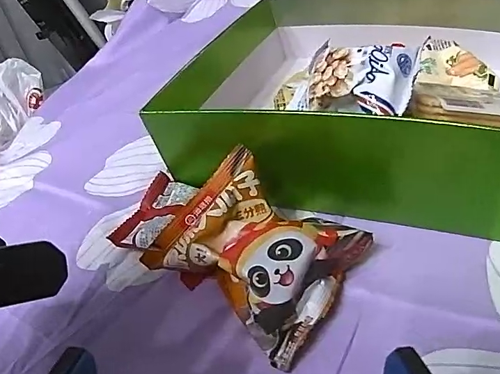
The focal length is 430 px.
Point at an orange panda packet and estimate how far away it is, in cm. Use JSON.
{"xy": [279, 270], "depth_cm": 18.9}
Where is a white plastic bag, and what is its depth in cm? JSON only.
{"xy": [5, 97], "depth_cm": 72.7}
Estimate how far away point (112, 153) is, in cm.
36.3
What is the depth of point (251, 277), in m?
0.188
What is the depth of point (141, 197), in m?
0.310
